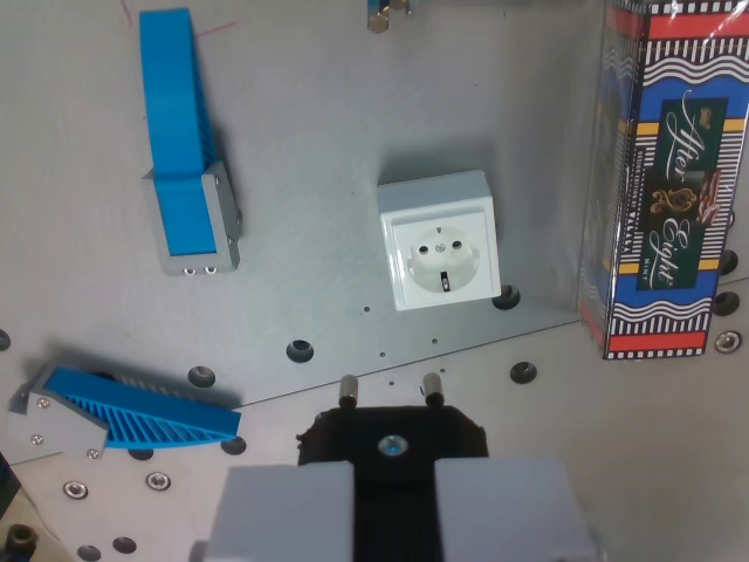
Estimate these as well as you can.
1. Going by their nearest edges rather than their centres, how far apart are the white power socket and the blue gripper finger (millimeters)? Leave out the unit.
90
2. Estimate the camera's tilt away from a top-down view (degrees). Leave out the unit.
27
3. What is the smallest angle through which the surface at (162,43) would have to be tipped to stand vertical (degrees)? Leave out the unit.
64
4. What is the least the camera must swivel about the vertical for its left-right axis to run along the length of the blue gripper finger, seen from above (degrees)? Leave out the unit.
87
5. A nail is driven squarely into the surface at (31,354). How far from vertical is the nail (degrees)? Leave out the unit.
0
